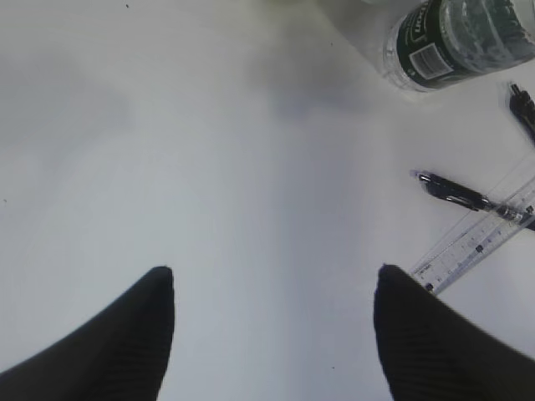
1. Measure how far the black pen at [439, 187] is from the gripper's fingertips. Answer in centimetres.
24.6 cm
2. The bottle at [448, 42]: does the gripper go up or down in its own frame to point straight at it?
up
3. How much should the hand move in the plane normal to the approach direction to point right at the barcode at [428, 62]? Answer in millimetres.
right: 99 mm, up: 52 mm
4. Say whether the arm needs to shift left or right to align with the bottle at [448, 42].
right
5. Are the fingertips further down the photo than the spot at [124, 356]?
no
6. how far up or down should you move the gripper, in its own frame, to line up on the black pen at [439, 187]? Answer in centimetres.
down: 4.5 cm
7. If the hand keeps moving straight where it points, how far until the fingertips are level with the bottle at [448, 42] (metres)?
0.150 m
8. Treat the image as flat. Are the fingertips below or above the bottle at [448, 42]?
below
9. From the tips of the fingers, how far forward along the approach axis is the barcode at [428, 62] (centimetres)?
17.3 cm
